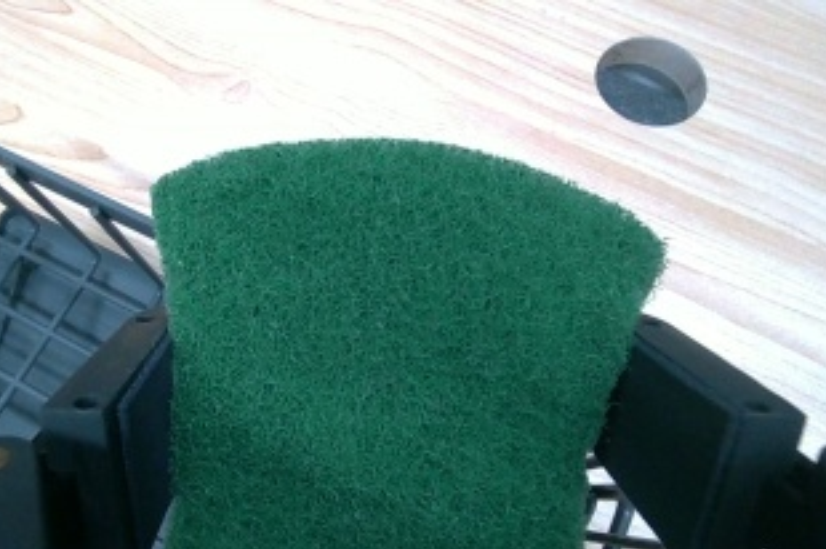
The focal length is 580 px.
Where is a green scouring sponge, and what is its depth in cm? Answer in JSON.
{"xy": [409, 286], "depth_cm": 7.3}
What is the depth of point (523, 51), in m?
0.276
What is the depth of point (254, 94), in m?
0.275
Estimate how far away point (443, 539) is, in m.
0.073
